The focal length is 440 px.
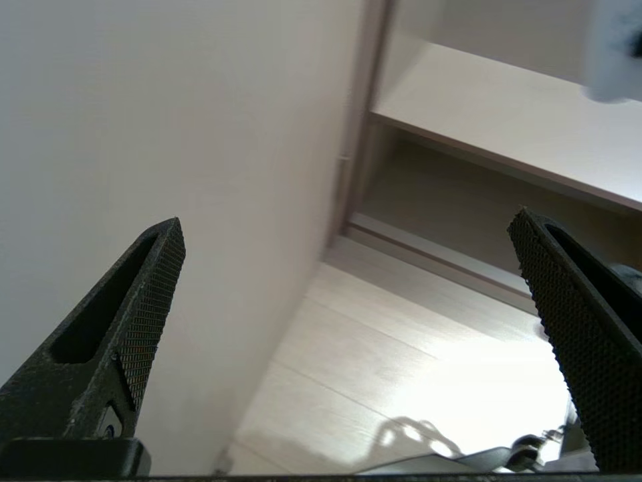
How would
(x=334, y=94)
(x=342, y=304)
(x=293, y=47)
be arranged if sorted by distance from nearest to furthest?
1. (x=293, y=47)
2. (x=334, y=94)
3. (x=342, y=304)

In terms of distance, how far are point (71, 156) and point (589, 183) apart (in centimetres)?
97.2

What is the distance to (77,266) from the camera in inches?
12.52

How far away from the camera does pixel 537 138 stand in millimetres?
1019

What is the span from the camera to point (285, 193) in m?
0.716

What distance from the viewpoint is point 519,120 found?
1.059 metres

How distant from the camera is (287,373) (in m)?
0.975

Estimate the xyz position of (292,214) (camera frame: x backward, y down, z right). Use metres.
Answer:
(-0.796, -0.048, -0.052)

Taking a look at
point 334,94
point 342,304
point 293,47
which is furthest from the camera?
point 342,304

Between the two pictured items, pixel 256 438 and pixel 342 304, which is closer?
pixel 256 438

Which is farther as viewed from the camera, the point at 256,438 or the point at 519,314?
the point at 519,314

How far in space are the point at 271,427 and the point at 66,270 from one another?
697 millimetres

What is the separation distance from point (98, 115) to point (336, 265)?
3.036 ft

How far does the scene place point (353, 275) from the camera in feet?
3.838

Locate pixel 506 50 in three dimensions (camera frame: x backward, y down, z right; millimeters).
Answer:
(-1242, -537, 523)

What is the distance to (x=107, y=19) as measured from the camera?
0.270 m

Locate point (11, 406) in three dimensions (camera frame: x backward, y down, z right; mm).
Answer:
(-69, 27, -50)

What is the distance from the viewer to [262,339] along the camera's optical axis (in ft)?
2.826

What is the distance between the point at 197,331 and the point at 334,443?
1.595 feet

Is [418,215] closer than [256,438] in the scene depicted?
No

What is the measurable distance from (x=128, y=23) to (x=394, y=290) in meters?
0.963

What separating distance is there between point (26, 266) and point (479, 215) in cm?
120.2

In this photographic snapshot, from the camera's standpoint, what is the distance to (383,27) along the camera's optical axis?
33.03 inches
